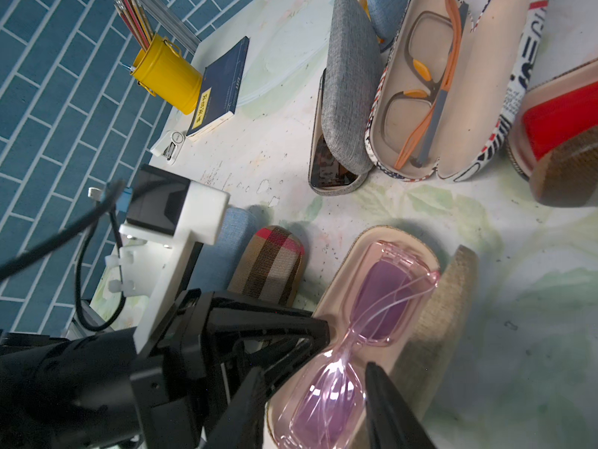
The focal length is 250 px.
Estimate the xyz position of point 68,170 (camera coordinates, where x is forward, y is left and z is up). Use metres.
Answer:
(0.623, 0.535, 0.117)

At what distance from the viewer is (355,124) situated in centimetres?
18.5

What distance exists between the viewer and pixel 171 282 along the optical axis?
0.14 metres

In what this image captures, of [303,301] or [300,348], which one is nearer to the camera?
[300,348]

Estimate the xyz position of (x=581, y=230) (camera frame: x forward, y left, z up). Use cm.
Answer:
(13.2, -15.9, -0.3)

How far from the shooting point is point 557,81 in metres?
0.14

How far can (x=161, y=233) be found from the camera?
0.14m

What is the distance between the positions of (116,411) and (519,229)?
0.811 ft

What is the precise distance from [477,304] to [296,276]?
0.457ft

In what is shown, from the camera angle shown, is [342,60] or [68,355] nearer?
[68,355]

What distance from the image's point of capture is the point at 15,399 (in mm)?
126

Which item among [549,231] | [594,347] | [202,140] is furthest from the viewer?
[202,140]

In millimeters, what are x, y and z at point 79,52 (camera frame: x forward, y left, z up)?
(638, 517, 378)

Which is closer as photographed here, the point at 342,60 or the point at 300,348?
the point at 300,348

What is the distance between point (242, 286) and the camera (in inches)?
8.92

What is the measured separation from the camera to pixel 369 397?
0.08 metres

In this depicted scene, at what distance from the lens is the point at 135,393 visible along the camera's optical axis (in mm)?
113

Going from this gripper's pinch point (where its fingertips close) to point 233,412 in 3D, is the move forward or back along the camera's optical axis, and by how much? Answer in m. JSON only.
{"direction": "back", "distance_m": 0.022}

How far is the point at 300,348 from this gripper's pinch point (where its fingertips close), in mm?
69

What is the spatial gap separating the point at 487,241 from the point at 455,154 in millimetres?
62

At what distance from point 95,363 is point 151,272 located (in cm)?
4.8

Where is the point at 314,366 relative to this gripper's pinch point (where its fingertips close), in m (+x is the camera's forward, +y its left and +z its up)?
(0.070, -0.005, -0.034)

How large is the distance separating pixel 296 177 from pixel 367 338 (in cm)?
18.9

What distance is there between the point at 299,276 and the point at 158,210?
0.440 ft

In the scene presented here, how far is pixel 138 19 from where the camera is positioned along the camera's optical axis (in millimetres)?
507

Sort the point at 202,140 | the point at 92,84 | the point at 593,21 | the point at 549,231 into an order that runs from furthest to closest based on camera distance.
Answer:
the point at 92,84, the point at 202,140, the point at 593,21, the point at 549,231

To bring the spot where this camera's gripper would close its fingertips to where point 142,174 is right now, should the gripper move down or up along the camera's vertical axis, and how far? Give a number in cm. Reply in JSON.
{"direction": "up", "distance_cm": 7.8}
